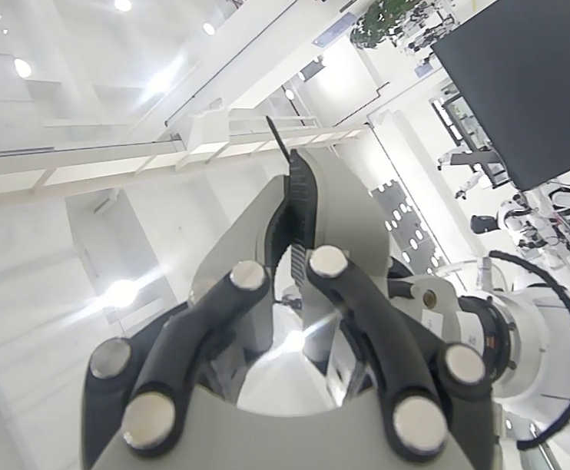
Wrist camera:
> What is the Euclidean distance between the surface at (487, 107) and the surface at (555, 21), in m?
approx. 0.37 meters
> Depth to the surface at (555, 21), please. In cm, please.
approx. 122 centimeters
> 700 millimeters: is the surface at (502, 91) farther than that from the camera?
yes
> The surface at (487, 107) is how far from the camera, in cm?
approx. 143 centimeters
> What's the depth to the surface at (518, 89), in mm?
approx. 1358 millimeters
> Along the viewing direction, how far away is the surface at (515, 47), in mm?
approx. 1309 millimeters
